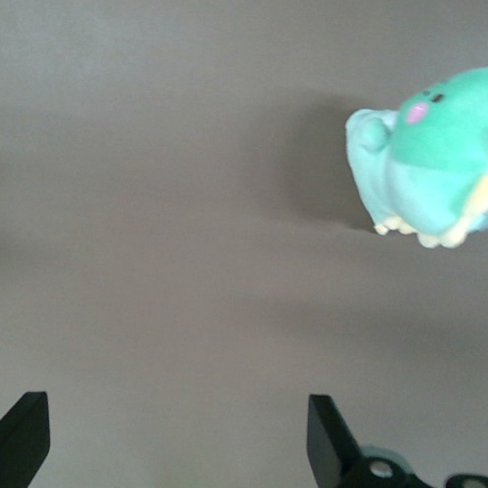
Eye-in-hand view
In order to align with the green plush dinosaur at pixel column 442, row 165, should the arm translate left or right?
Answer:
Right
Quick check: fingertips to the green plush dinosaur at pixel column 442, row 165, along the approach axis, how far? A rough figure will do. Don't use digits.
Answer:
One hundred fifty-seven millimetres
What vertical jog, in the tool frame, puts the fingertips in line with the green plush dinosaur at pixel column 442, row 165? A rough figure will do. Don't use digits.
Answer:
Ninety-eight millimetres up
